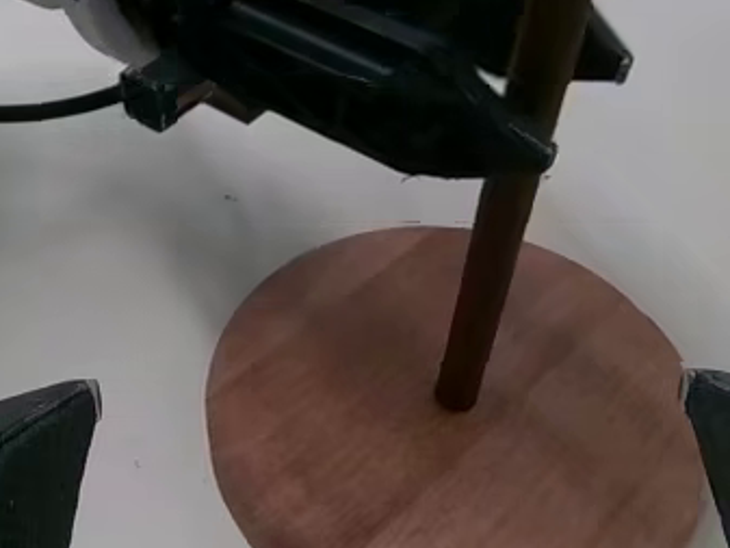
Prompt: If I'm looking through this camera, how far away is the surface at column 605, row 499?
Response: 0.221 meters

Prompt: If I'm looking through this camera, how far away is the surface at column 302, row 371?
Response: 0.240 meters

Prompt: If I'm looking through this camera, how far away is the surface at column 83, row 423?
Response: 0.095 meters

